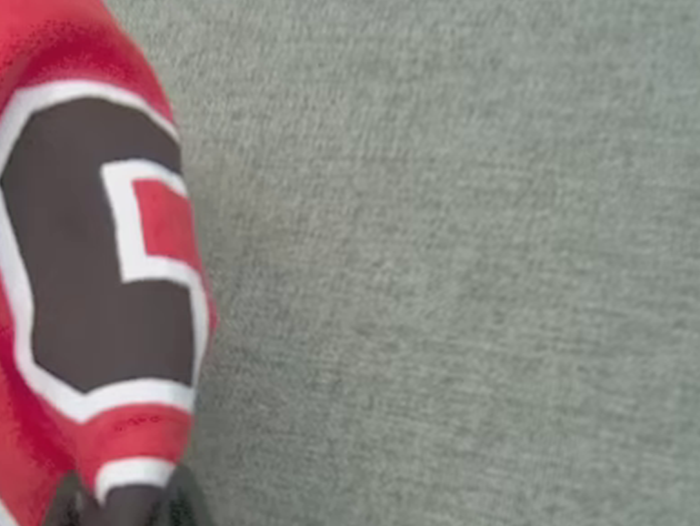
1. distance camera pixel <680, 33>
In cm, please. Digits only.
16.3
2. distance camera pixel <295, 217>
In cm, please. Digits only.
15.8
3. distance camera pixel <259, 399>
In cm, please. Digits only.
14.2
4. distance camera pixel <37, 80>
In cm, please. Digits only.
10.2
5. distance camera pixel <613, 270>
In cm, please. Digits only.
14.3
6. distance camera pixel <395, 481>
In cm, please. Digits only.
13.2
